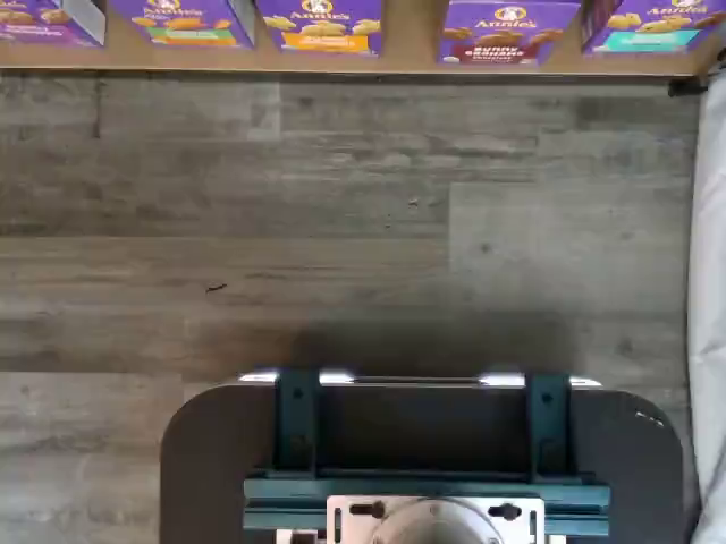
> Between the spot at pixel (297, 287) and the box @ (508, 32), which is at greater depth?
the spot at pixel (297, 287)
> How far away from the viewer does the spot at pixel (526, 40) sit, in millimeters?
825 mm
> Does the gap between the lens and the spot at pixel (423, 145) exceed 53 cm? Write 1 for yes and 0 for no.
1
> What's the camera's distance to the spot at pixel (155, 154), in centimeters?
100.8 cm
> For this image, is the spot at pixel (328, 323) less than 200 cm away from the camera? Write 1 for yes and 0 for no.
1
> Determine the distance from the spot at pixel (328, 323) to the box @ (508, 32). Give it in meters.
0.462 m
